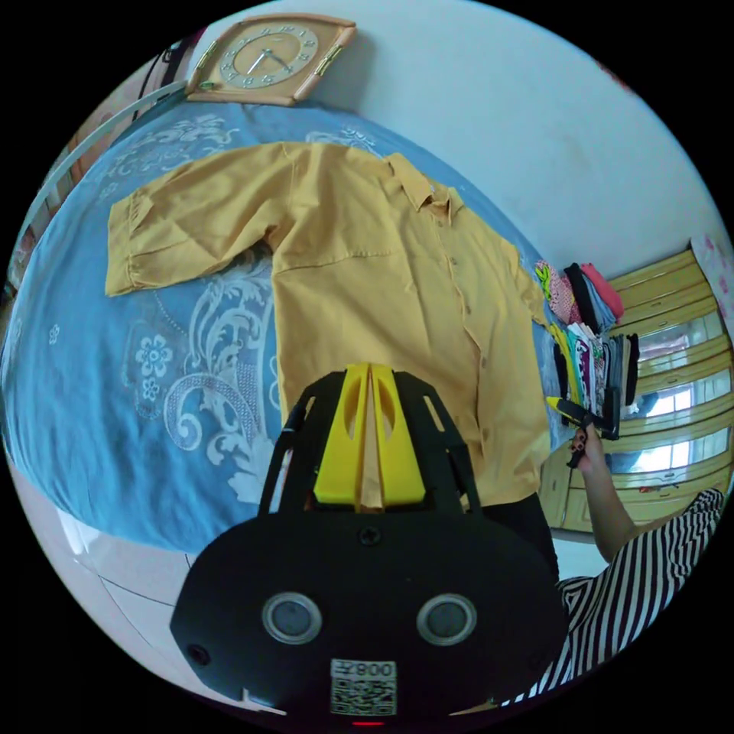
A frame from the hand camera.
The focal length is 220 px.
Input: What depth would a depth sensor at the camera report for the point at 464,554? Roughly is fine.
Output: 4 centimeters
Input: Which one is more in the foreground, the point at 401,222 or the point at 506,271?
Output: The point at 401,222
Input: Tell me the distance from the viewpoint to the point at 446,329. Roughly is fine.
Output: 26 centimeters
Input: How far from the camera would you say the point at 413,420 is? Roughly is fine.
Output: 9 centimeters
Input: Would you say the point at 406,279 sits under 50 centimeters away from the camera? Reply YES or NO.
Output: YES
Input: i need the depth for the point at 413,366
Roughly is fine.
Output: 22 centimeters
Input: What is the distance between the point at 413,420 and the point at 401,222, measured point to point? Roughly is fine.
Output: 30 centimeters
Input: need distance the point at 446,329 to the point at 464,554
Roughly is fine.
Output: 25 centimeters
